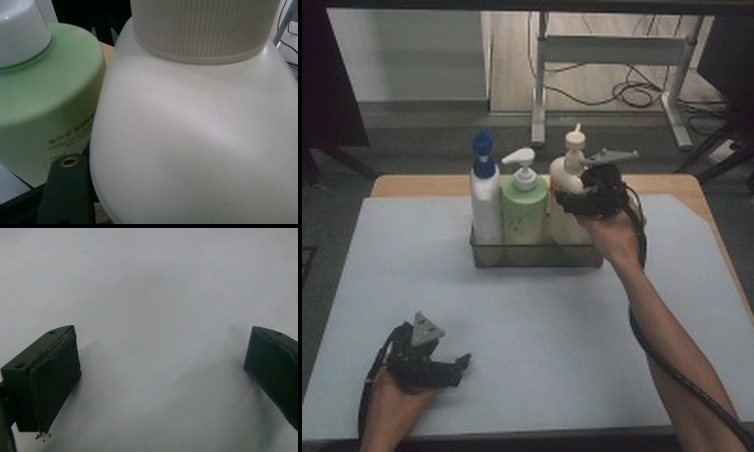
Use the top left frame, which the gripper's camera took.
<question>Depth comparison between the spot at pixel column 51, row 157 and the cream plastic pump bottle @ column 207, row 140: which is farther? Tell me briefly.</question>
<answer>The spot at pixel column 51, row 157 is the farther one.</answer>
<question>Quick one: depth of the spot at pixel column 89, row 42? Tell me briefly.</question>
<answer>11.2 cm, roughly.</answer>
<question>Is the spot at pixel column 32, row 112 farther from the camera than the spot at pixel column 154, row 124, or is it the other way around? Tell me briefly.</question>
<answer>The farther one is the spot at pixel column 32, row 112.</answer>
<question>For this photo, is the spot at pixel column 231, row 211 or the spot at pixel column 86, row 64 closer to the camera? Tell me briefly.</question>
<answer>The spot at pixel column 231, row 211 is closer.</answer>
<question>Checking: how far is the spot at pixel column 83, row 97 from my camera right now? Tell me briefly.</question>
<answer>9.5 cm or so.</answer>
